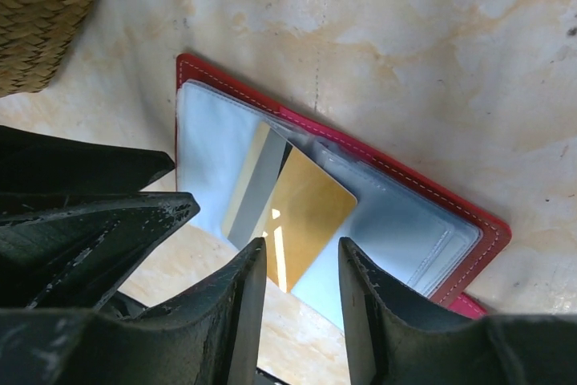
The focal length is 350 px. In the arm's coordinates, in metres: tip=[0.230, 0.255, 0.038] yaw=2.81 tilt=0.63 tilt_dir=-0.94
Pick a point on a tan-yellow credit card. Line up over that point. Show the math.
Tan-yellow credit card: at (291, 206)
Spot straight below the gripper: (316, 228)
Error right in the picture ≈ -0.013 m
Error up in the picture ≈ 0.008 m
Picture right, in the arm's axes = (cos(yaw), sin(yaw)) = (cos(2.81), sin(2.81)) = (-0.946, 0.326)
Picture up, in the arm's axes = (-sin(yaw), cos(yaw)) = (-0.326, -0.946)
Move = error right × picture right + error up × picture up = -0.013 × (-0.946, 0.326) + 0.008 × (-0.326, -0.946) = (0.010, -0.012) m
Goal = tip + move = (0.230, 0.255) + (0.010, -0.012) = (0.240, 0.243) m
Distance to move = √(0.010² + (-0.012)²) = 0.016 m
Lined up before moving (within 0.02 m)? 0.016 < 0.02, so yes
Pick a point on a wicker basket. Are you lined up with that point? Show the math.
Wicker basket: at (25, 30)
Spot straight below the gripper: (316, 228)
Error right in the picture ≈ -0.145 m
Error up in the picture ≈ 0.078 m
Picture right, in the arm's axes = (cos(yaw), sin(yaw)) = (cos(2.81), sin(2.81)) = (-0.946, 0.326)
Picture up, in the arm's axes = (-sin(yaw), cos(yaw)) = (-0.326, -0.946)
Move = error right × picture right + error up × picture up = -0.145 × (-0.946, 0.326) + 0.078 × (-0.326, -0.946) = (0.112, -0.121) m
Goal = tip + move = (0.230, 0.255) + (0.112, -0.121) = (0.342, 0.134) m
Distance to move = √(0.112² + (-0.121)²) = 0.165 m
Lined up (within 0.02 m)? 0.165 ≥ 0.02, so no
